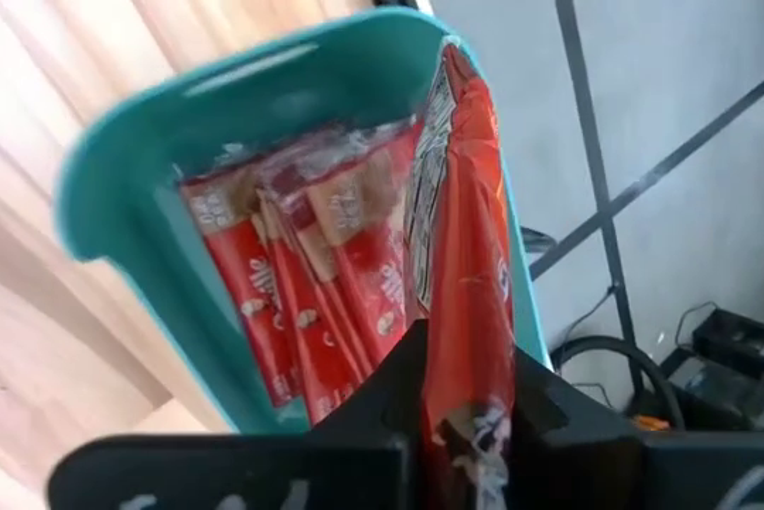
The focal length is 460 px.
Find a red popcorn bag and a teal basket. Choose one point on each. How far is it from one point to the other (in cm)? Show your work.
Red popcorn bag: pixel (220, 196), depth ≈ 24.2 cm
Teal basket: pixel (345, 71), depth ≈ 26.5 cm
Difference in the image plane ≈ 9.9 cm
Depth difference = 26.5 - 24.2 = 2.3 cm
Total distance = sqrt(difference in the image plane^2 + depth difference^2) = sqrt(9.9^2 + 2.3^2) = 10.2 cm
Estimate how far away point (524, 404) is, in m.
0.07
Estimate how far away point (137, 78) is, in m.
0.25
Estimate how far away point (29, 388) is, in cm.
25.7
